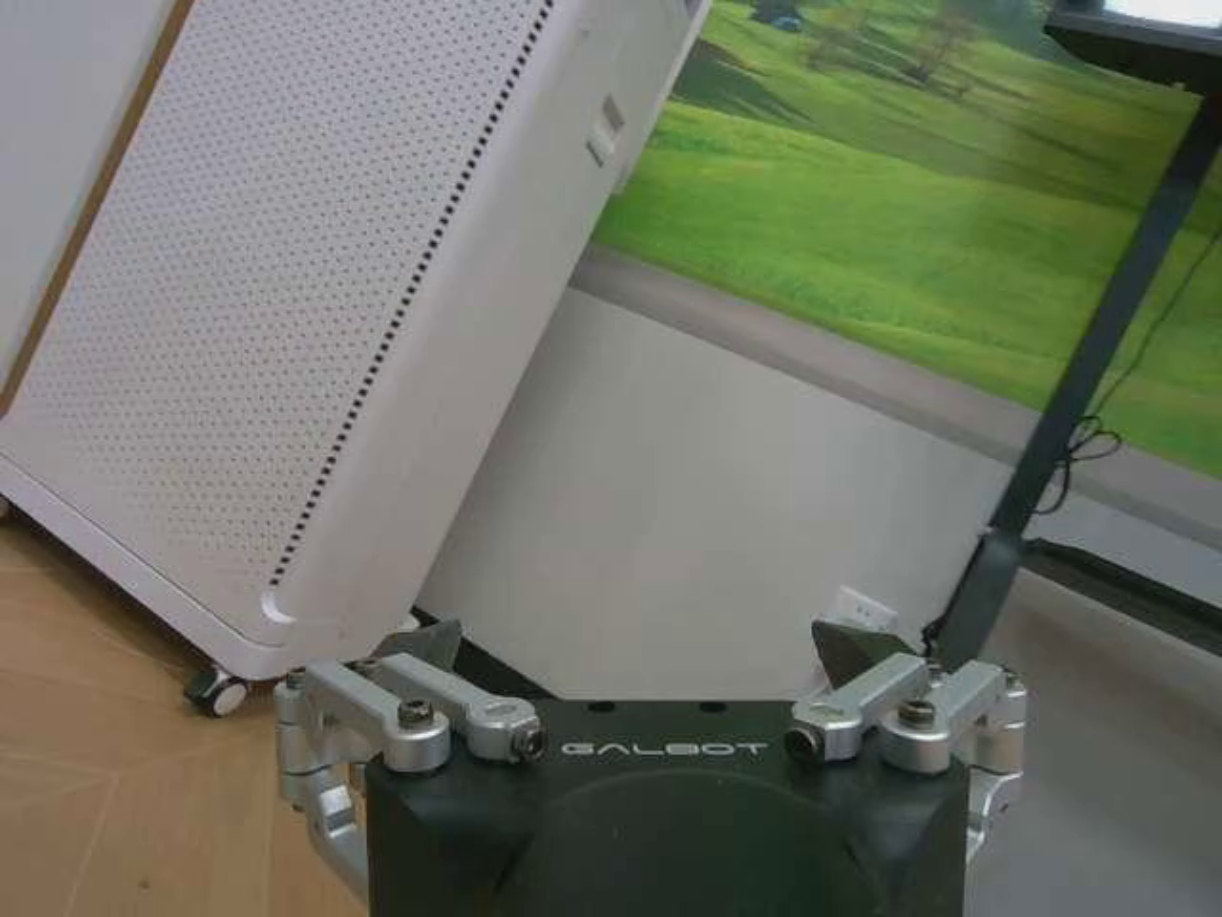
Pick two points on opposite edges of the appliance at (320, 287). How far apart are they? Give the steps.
True span ≈ 61.5 cm
Endpoints: (104, 178), (513, 384)
Span in the image = √((513 − 104)² + (384 − 178)²) = 458 px
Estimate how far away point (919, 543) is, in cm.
107.6
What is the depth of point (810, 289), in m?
1.165
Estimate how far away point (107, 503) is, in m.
0.928
